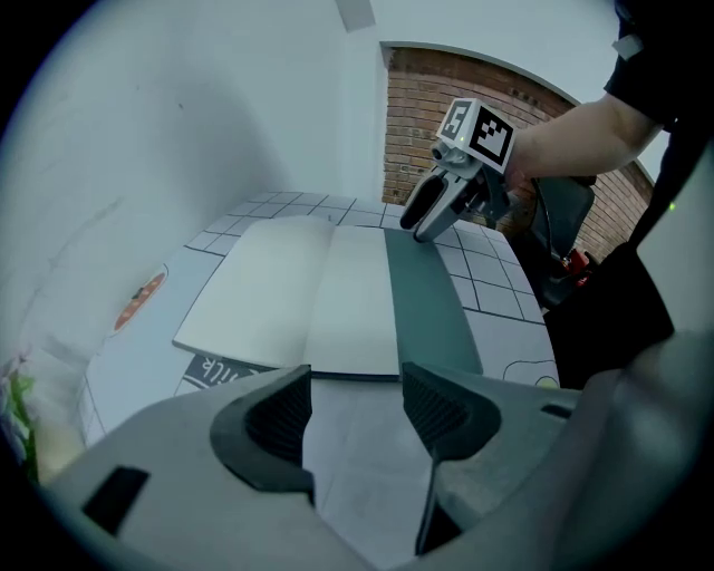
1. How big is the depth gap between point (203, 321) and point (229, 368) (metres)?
0.022
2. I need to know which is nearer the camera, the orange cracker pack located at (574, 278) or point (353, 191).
not in view
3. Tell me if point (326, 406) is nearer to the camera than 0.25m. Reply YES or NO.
YES
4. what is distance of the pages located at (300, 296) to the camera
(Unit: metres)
0.166
